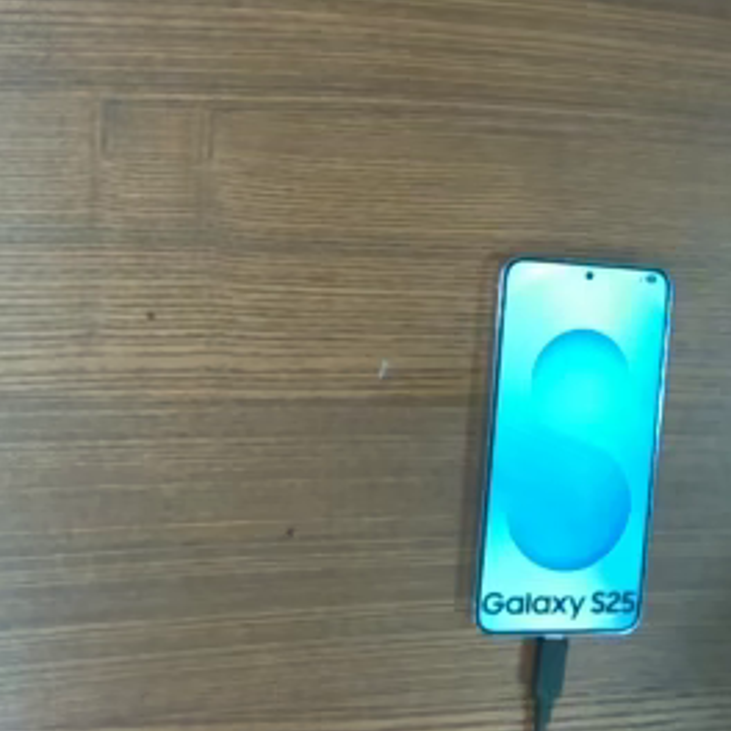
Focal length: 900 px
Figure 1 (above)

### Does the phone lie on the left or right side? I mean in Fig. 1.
right

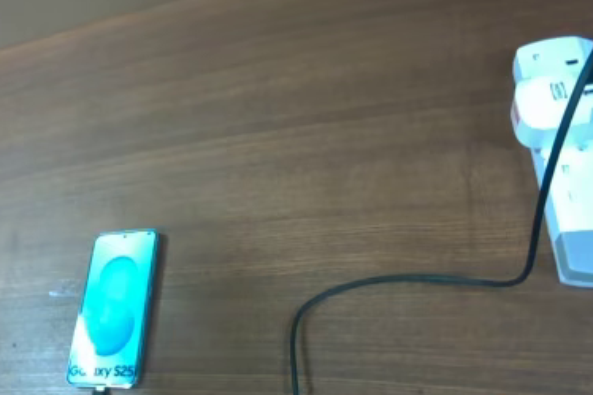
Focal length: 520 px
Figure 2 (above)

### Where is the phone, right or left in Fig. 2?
left

